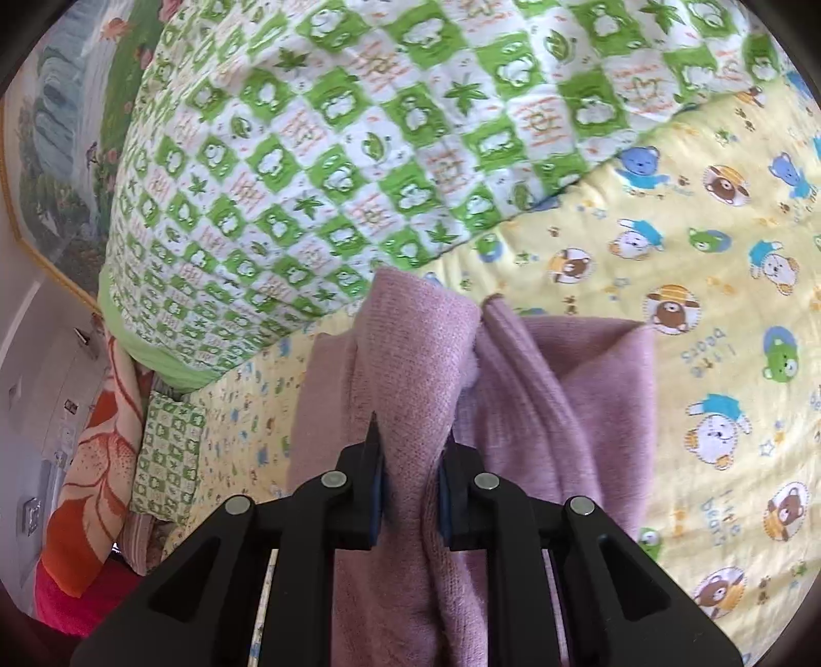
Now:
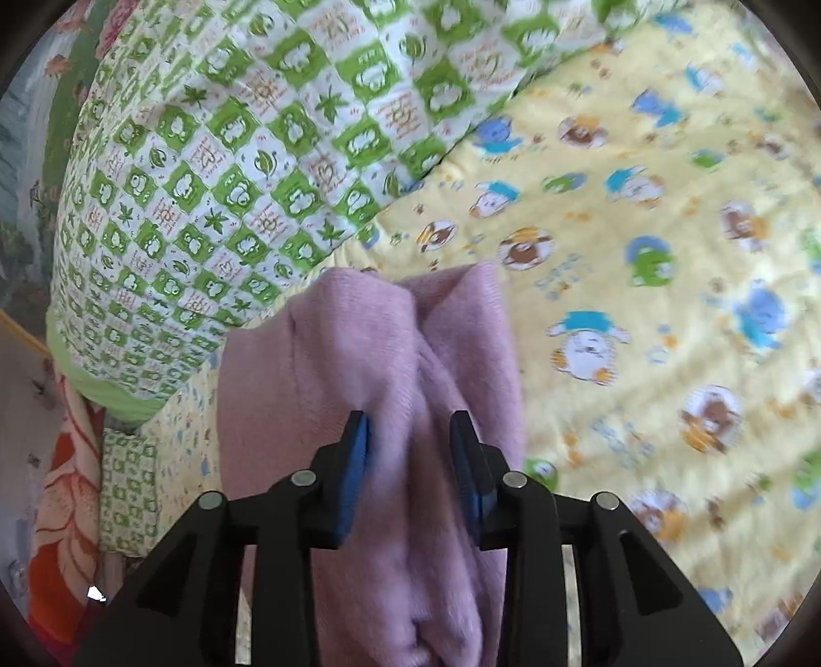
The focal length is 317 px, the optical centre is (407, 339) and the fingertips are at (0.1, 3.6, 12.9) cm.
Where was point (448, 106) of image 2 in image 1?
[597, 123]
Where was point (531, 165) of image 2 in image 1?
[676, 210]
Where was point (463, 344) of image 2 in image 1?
[609, 408]
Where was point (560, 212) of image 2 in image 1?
[706, 276]
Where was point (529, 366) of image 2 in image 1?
[665, 442]
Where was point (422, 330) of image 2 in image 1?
[562, 381]
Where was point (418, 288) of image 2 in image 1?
[564, 332]
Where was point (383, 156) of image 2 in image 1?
[514, 162]
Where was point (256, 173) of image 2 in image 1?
[363, 158]
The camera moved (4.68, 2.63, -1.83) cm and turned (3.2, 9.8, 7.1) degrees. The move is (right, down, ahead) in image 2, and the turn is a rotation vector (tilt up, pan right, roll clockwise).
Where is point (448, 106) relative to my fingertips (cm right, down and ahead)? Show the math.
In image 1: (597, 123)
Lens distortion: too large to triangulate
Estimated depth ~ 17.6 cm
Right of the camera ~ 2.9 cm
Down from the camera ~ -16.3 cm
From the fingertips = (right, down, depth) - fingertips = (2.9, -16.3, 17.6) - (0.1, 3.6, 12.9) = (2.8, -19.9, 4.7) cm
Would the fingertips close on that exact spot? no
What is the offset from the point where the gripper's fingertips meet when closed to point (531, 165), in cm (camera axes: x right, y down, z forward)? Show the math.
In image 1: (676, 210)
Lens distortion: too large to triangulate
Estimated depth ~ 17.2 cm
Right of the camera ~ 8.1 cm
Down from the camera ~ -11.3 cm
From the fingertips = (right, down, depth) - fingertips = (8.1, -11.3, 17.2) - (0.1, 3.6, 12.9) = (8.0, -14.9, 4.3) cm
Would the fingertips close on that exact spot? no
